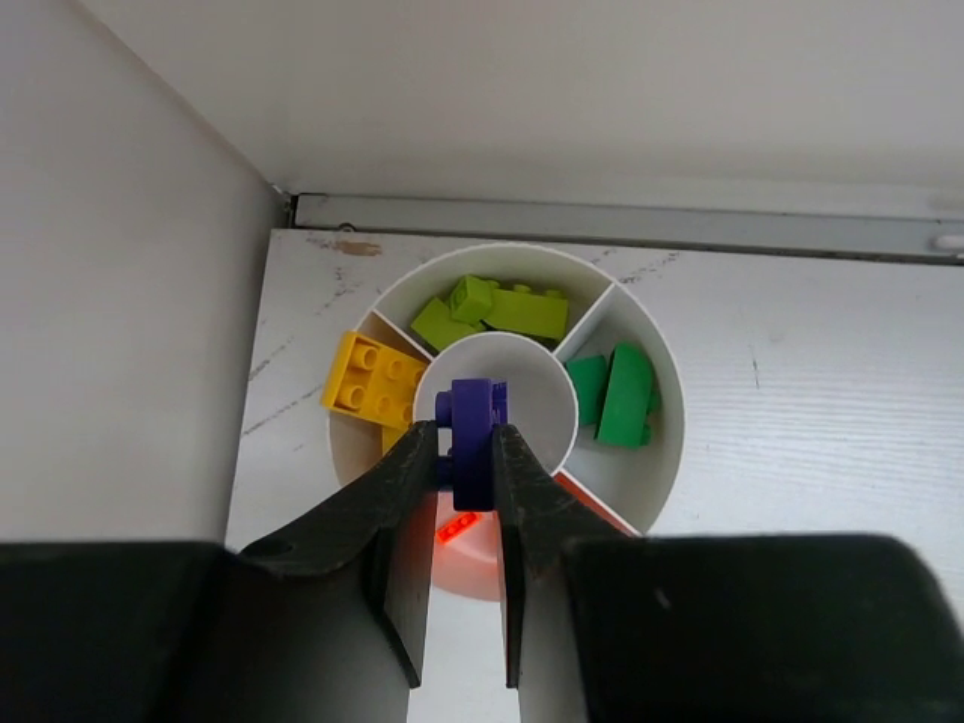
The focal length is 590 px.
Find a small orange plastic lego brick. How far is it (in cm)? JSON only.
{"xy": [372, 380], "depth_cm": 23.8}
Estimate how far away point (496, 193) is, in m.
0.37
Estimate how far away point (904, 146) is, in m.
0.28
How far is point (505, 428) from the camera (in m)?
0.14
